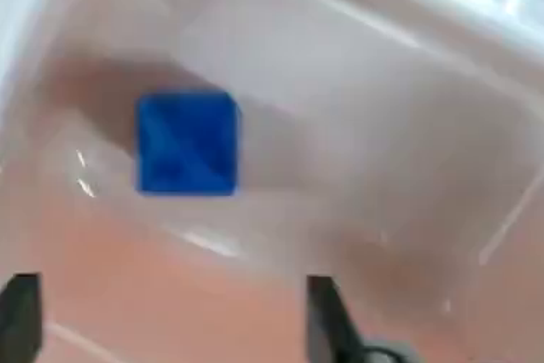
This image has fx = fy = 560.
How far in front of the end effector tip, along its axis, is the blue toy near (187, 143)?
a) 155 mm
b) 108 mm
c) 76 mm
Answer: a) 155 mm
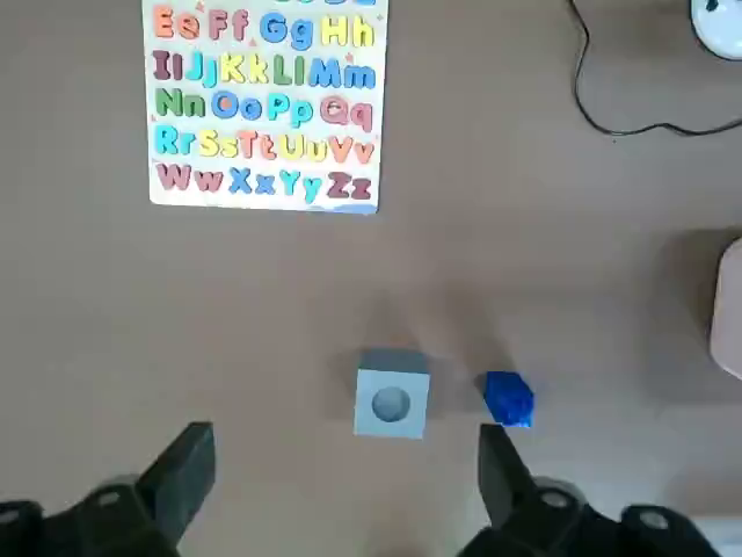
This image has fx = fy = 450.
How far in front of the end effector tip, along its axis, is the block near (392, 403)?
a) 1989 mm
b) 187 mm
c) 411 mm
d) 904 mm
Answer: c) 411 mm
